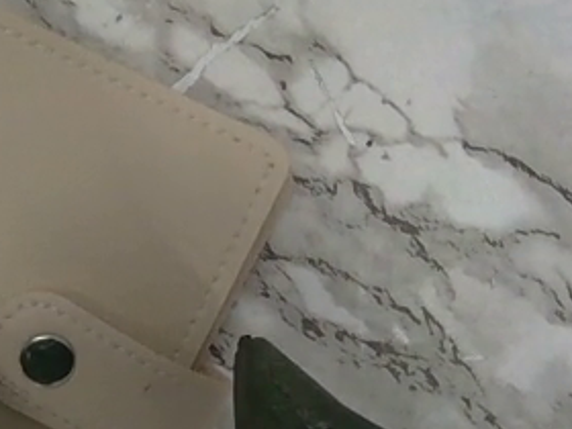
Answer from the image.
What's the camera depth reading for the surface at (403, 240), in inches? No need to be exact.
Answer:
7
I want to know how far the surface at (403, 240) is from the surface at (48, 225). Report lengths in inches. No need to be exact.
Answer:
3
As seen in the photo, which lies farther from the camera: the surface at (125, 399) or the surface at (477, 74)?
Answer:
surface at (477, 74)
